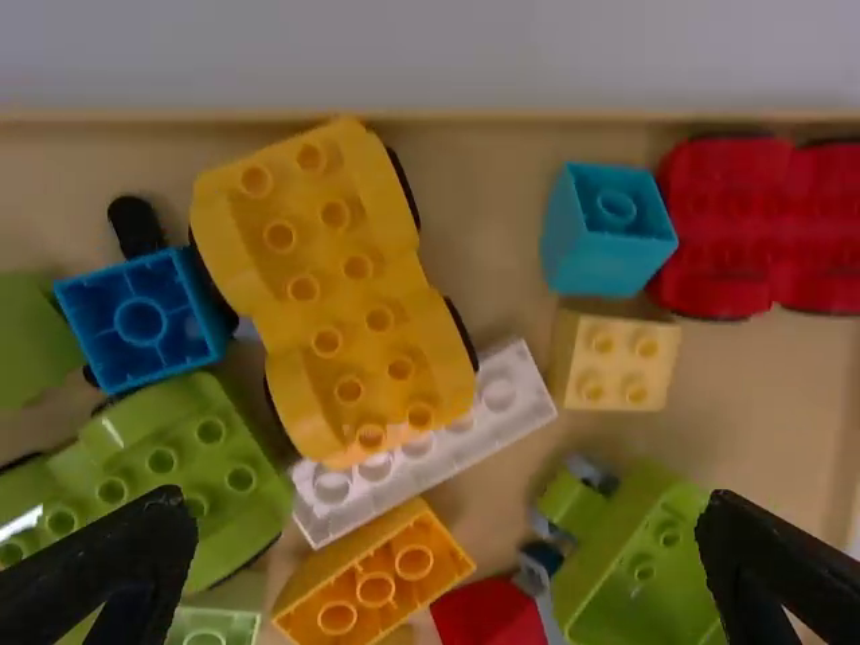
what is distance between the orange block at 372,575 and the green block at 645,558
105 mm
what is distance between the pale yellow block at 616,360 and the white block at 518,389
35 mm
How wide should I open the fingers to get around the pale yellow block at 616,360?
44 mm
